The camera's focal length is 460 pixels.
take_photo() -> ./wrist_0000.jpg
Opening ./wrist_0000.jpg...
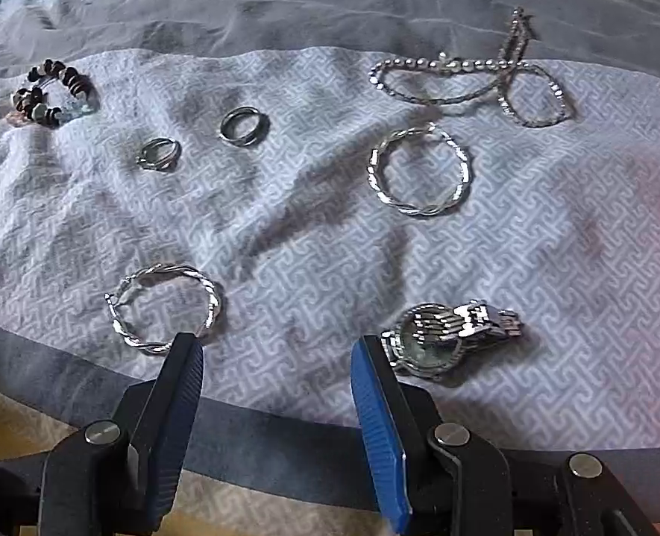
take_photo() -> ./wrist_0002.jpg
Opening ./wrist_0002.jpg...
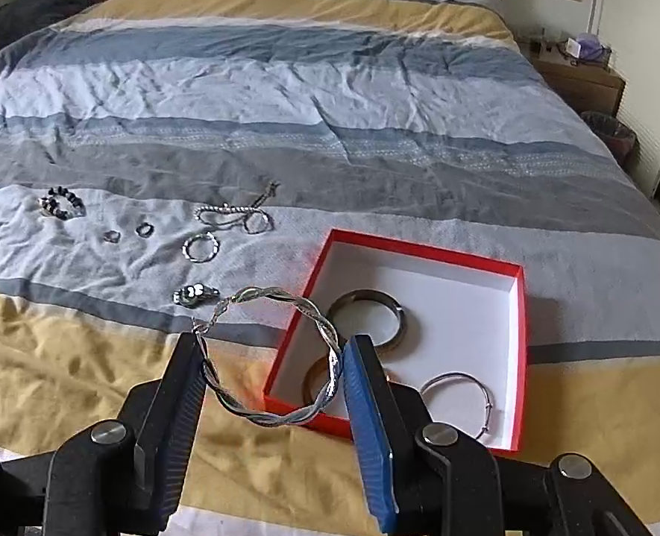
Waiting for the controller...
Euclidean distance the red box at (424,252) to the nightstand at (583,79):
1527 mm
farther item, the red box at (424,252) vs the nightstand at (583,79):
the nightstand
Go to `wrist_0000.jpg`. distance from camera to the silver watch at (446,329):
139 mm
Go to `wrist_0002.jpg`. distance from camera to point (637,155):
1423 mm
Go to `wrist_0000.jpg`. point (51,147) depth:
210 mm
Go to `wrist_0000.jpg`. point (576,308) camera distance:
136 mm
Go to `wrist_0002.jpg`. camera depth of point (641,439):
332 mm
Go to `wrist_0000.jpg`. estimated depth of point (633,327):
129 mm
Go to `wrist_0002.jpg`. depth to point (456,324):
439 mm
